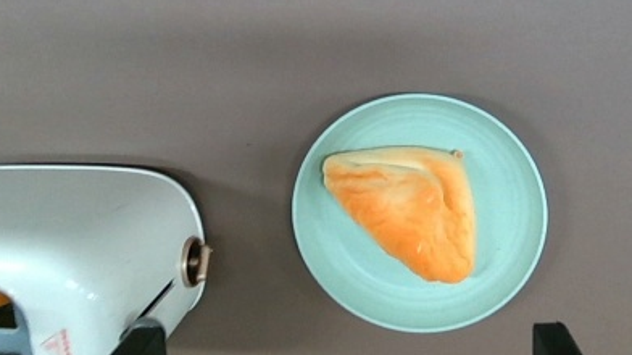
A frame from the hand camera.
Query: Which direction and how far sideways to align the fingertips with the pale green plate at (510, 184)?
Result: Roughly 9.8cm to the right.
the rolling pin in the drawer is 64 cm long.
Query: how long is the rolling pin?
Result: the rolling pin is 64 cm long.
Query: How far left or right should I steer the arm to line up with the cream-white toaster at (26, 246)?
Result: About 21.8cm to the left.
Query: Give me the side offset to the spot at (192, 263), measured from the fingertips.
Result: It's 15.2cm to the left.
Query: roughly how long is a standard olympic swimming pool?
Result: an olympic swimming pool is 50 metres long.
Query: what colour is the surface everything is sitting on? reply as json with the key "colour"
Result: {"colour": "greyish brown"}
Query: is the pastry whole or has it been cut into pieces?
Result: whole, in one piece
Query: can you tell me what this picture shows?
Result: a golden-brown, roughly triangular pastry on a round pale green plate, with a shiny whitish appliance partly in view on the left.
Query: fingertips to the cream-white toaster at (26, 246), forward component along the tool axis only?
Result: Approx. 21.6cm.
